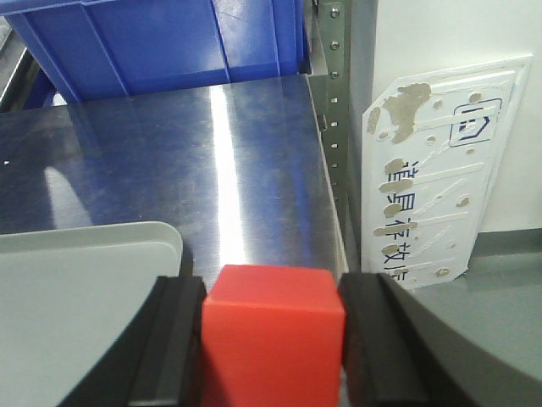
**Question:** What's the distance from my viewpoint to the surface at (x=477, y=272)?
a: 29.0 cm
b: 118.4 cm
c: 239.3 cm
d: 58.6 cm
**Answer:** b

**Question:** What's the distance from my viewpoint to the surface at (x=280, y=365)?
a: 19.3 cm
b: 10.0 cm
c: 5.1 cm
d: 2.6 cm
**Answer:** b

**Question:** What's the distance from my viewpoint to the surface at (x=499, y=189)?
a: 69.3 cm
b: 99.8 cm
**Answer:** b

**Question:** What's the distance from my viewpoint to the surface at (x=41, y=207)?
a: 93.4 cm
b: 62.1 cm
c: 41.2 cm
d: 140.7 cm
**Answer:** c

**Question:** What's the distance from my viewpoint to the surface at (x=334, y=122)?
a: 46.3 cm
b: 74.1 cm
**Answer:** b

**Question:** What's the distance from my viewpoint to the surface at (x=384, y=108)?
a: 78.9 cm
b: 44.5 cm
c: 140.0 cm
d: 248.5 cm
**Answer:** a

